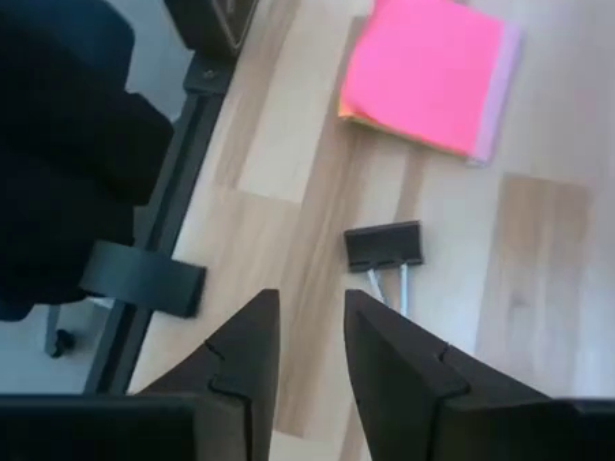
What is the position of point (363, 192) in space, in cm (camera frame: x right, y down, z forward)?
(2.6, -1.8, 21.4)

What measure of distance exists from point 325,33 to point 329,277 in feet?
0.437

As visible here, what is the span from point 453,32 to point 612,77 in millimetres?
78

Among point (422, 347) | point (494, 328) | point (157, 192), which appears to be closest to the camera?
point (422, 347)

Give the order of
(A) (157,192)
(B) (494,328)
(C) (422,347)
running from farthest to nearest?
(A) (157,192) > (B) (494,328) > (C) (422,347)

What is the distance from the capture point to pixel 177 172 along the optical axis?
22.3 cm

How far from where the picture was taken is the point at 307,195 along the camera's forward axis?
0.215 m

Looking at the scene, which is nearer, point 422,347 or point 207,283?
point 422,347

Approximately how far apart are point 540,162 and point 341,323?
11.9 cm

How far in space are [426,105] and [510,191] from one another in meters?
0.055

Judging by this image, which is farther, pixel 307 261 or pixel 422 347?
pixel 307 261

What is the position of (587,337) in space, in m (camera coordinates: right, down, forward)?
(0.115, 0.044, 0.192)

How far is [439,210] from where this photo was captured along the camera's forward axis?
0.210 meters

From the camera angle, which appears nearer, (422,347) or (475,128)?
(422,347)

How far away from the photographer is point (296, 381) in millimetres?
192

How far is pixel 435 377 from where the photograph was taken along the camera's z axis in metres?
0.065

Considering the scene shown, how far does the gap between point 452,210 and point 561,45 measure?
10.4 cm

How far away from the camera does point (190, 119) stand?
231 millimetres

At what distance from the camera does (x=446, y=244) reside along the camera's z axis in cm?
20.5

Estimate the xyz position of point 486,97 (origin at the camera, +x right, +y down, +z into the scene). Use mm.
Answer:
(85, -64, 218)

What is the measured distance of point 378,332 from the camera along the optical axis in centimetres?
8.2

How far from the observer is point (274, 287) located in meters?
0.204

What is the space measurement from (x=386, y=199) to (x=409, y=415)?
0.151 meters
